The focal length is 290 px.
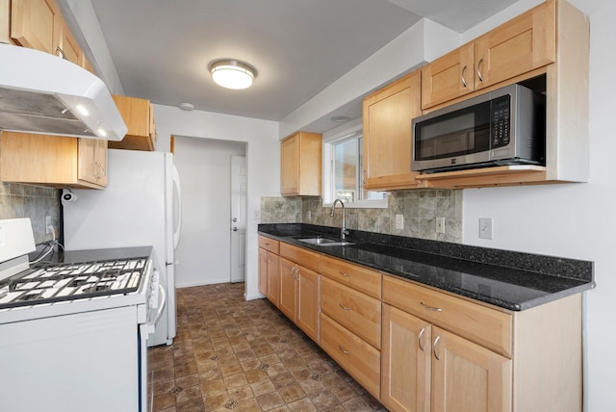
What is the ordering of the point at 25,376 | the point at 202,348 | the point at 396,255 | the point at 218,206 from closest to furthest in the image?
1. the point at 25,376
2. the point at 396,255
3. the point at 202,348
4. the point at 218,206

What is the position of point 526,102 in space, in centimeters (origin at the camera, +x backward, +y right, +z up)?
(-126, 94, 45)

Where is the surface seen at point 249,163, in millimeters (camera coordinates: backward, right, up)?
(-3705, -740, 545)

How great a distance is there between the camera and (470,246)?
71.4 inches

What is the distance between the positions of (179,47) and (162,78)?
606mm

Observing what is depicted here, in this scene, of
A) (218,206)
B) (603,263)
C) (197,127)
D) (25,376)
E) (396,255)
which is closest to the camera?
(25,376)

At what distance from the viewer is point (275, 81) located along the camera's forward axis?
267 cm

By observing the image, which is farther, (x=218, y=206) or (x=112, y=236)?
(x=218, y=206)

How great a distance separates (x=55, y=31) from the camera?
1.21 m

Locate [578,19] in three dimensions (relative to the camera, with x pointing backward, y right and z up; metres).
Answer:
(-1.29, 1.20, 0.82)

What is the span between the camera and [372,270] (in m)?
1.72

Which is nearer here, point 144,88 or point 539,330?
point 539,330

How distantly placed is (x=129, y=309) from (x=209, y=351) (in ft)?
4.97

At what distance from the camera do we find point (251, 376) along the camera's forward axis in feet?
6.77

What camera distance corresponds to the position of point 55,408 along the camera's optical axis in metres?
1.01

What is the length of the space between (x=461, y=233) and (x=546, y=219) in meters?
0.47

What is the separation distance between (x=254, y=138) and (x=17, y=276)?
9.01 ft

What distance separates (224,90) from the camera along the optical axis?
9.35ft

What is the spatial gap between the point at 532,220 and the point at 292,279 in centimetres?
192

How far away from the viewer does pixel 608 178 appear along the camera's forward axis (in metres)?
1.28

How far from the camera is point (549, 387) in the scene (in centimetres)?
117

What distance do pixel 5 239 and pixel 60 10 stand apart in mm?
1062
